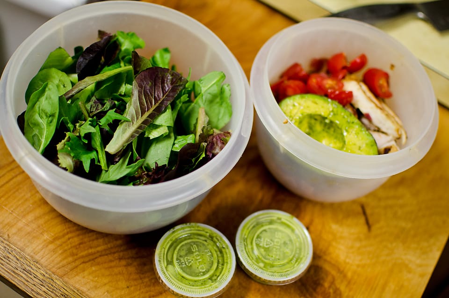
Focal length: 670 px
Input: Point (197, 39) is how far from the camera?
a. 565 mm
b. 1068 mm
Output: a.
Input: Is the mixed salad greens in excess of 300 mm from the lens?
a. No
b. Yes
Output: b.
Input: Please report the distance between the lens and the clear plastic lid located at (273, 247).
a. 536 mm
b. 1154 mm
c. 249 mm
d. 116 mm
Output: a.
Input: The sliced avocado is how far from the camera?
a. 281 mm
b. 554 mm
Output: b.
